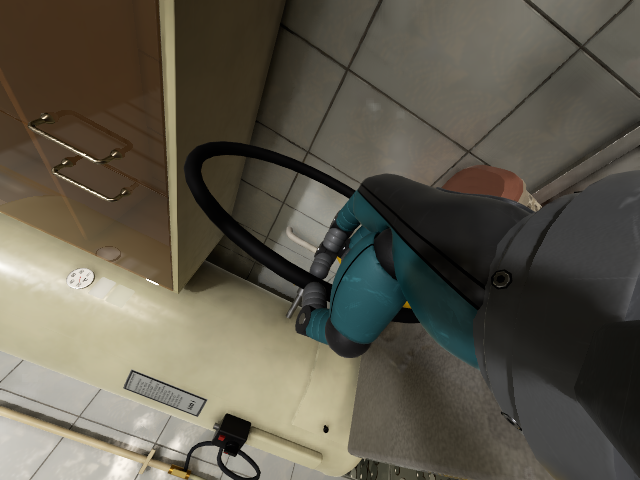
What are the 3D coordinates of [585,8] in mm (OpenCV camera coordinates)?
(374, -326, 342)

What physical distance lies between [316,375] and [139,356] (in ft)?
1.787

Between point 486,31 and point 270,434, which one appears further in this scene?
point 270,434

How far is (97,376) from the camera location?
0.722 meters

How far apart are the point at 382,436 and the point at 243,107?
0.801 m

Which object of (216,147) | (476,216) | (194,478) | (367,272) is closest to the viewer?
(476,216)

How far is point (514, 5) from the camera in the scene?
35.7 centimetres

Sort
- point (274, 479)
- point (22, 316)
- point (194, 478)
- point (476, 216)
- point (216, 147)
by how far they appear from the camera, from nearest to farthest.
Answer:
point (476, 216)
point (216, 147)
point (22, 316)
point (194, 478)
point (274, 479)

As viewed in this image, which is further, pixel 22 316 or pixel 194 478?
pixel 194 478

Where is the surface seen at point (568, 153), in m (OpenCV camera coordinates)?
(0.479, -0.167, 0.468)

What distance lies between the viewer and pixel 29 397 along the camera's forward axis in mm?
905

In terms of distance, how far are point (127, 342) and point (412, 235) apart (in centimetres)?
91.6

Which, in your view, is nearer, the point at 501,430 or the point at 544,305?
the point at 544,305

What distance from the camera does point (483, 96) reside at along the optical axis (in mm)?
441

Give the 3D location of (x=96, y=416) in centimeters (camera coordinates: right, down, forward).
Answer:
(-87.3, 68.9, 94.9)

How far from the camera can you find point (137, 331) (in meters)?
0.716

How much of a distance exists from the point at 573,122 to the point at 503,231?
1.941ft

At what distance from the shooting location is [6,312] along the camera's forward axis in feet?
2.161

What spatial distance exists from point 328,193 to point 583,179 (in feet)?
1.762

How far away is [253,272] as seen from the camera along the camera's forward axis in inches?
43.69

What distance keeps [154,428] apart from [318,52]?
4.668 feet

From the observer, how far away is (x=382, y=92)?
481 mm

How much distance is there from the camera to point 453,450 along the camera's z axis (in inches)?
16.77
